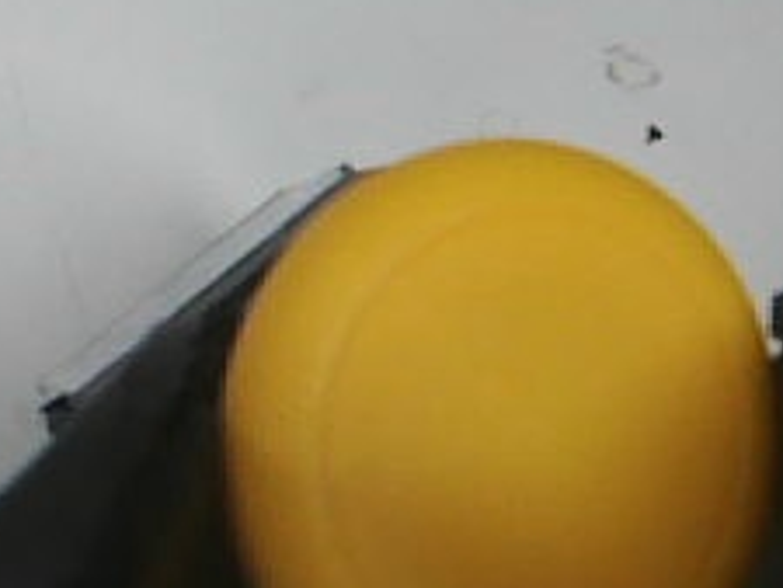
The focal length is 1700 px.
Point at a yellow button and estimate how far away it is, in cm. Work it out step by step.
Location: (495, 394)
Edges: (227, 447), (770, 447)
Size in the image = 770 - 227 = 543 px
True size: about 3.7 cm
Depth = focal length * true size / size in the image = 1700 * 3.7 / 543 = 11.6 cm
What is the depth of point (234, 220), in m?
0.224
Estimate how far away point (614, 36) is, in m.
0.253
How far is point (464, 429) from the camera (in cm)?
11.1
